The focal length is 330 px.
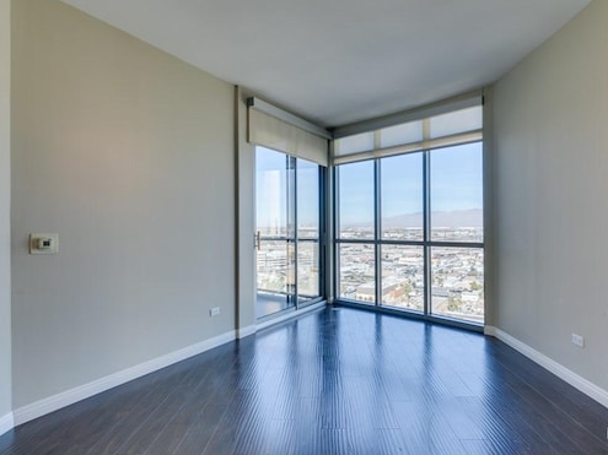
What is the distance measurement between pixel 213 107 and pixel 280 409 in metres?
3.00

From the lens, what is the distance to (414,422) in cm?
208

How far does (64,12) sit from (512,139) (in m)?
4.06

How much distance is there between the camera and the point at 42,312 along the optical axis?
2.38 meters

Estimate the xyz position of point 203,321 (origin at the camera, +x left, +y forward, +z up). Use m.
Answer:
(1.04, 3.51, -0.99)

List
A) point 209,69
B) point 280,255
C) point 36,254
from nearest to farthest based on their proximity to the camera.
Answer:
point 36,254 < point 209,69 < point 280,255

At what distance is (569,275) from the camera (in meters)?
2.55

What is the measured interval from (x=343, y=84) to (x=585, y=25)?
214 cm

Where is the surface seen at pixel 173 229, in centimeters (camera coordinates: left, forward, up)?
(123, 323, -2)

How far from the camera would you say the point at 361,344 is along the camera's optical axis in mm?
3579

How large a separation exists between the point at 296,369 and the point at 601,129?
3051 millimetres

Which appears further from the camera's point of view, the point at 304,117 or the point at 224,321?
the point at 304,117

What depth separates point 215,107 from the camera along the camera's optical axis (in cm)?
364

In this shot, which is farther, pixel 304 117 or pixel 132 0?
pixel 304 117

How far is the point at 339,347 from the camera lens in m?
3.49

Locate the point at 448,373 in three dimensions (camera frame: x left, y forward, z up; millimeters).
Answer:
(-1261, 2767, -1263)

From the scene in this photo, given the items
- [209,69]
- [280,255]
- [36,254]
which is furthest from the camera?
[280,255]

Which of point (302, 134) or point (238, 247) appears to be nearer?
point (238, 247)

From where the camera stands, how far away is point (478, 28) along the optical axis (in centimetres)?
253

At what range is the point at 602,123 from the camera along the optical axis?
2.18 metres

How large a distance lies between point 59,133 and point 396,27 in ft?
8.66

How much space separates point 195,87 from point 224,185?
1.04 meters

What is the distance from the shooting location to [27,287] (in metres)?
2.32
